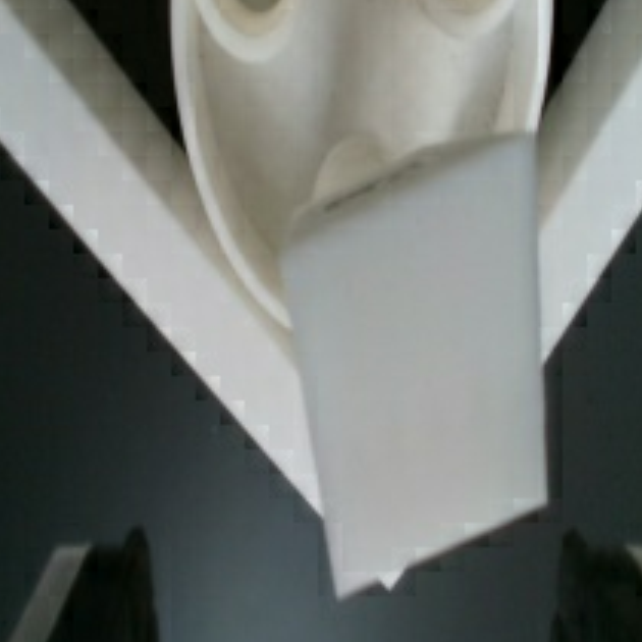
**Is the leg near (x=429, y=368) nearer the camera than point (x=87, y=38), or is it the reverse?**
It looks like the leg near (x=429, y=368) is nearer.

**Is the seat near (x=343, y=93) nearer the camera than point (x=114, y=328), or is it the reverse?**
It looks like the seat near (x=343, y=93) is nearer.

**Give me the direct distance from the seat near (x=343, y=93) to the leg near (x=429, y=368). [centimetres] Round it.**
Straight line: 9 centimetres.

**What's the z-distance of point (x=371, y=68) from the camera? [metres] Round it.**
Roughly 0.15 metres.

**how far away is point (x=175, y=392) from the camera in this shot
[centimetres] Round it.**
It's about 19 centimetres away.

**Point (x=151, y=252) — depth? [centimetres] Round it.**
Somewhere near 14 centimetres.

